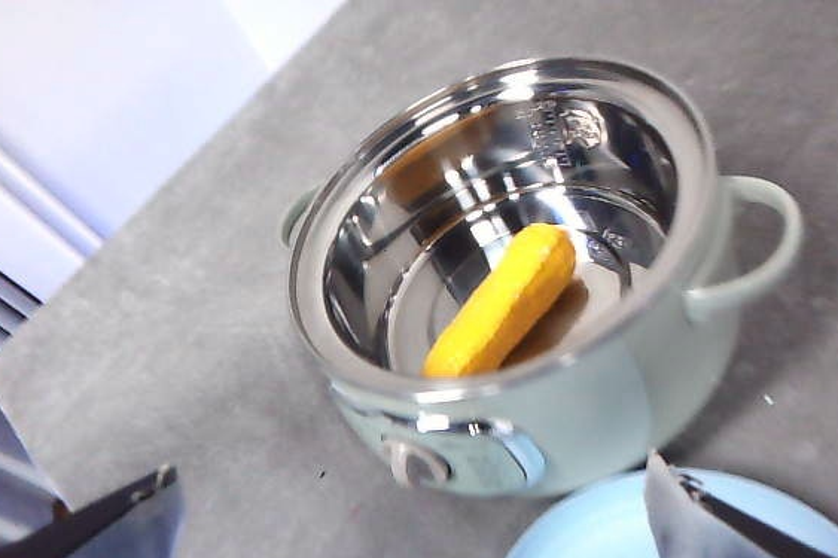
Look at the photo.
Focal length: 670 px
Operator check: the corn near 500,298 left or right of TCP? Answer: The corn near 500,298? right.
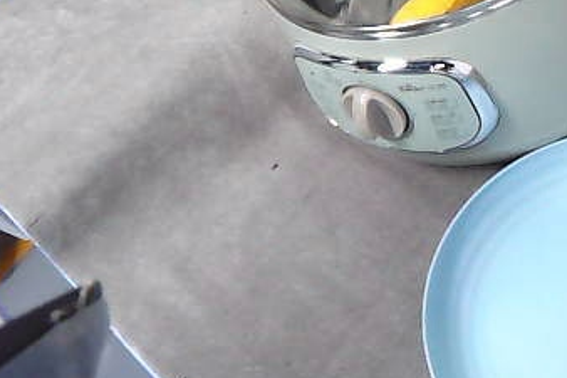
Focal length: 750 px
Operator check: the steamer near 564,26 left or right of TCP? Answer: The steamer near 564,26? right.
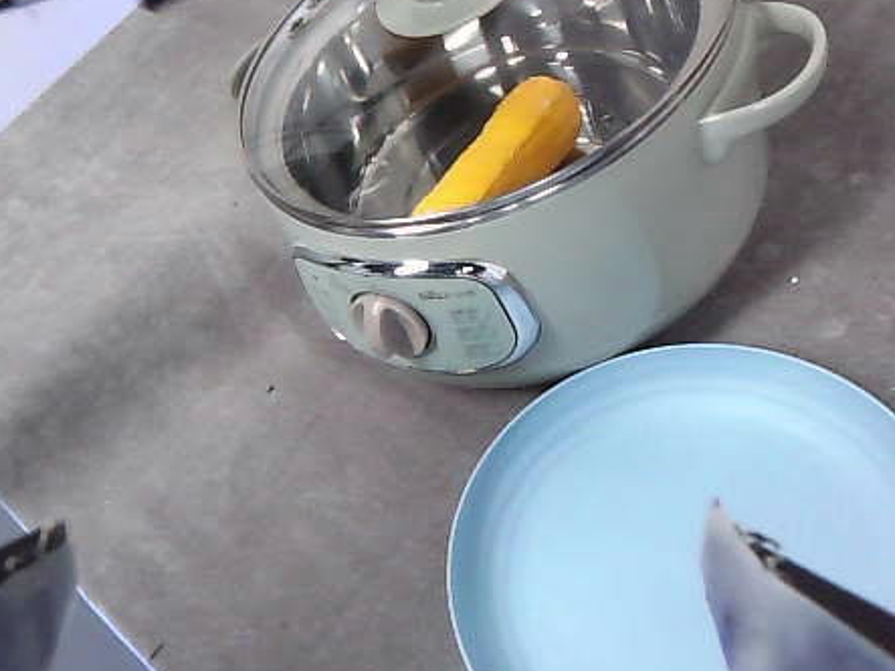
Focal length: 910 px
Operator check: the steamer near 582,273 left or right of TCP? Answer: The steamer near 582,273? right.
